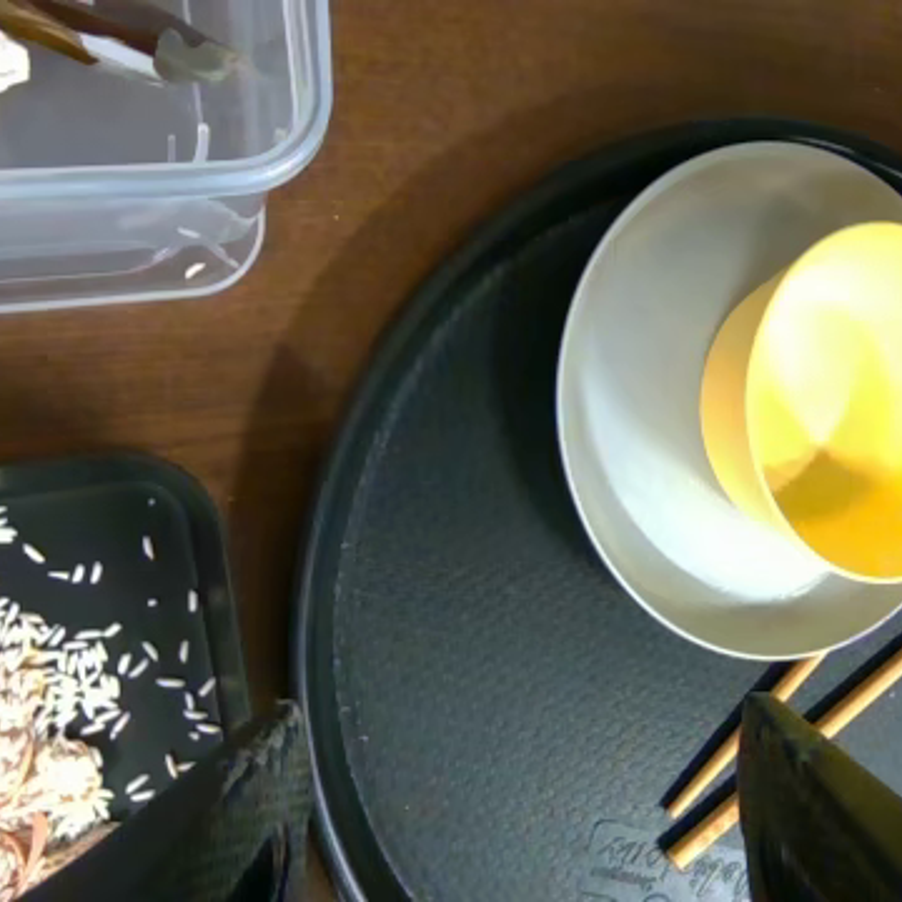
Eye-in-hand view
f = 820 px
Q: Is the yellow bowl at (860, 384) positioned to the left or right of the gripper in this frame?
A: Right.
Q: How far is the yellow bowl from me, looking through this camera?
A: 12.7 in.
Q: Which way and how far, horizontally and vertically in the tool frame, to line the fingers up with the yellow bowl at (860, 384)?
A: Right by 5.2 in, down by 1.8 in.
